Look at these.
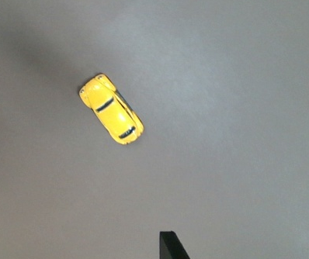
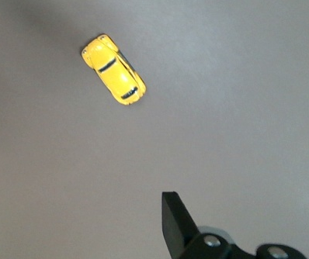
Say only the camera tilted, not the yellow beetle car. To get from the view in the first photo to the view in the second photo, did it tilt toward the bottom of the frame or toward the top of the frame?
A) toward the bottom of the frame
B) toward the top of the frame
A

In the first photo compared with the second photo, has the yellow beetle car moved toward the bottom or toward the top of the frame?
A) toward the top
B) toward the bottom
B

